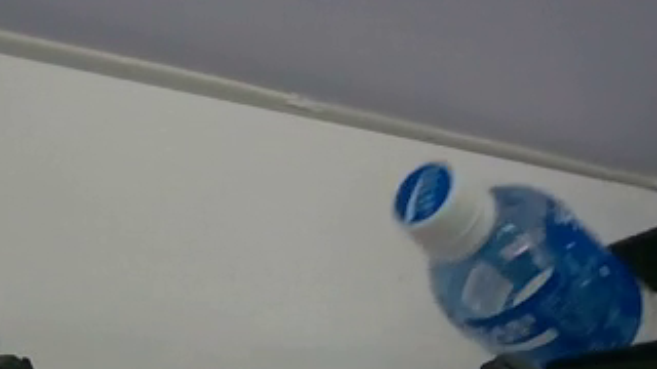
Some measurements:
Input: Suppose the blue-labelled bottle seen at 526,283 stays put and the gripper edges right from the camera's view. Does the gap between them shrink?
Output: Yes
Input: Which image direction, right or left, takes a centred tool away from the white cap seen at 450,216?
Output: Left
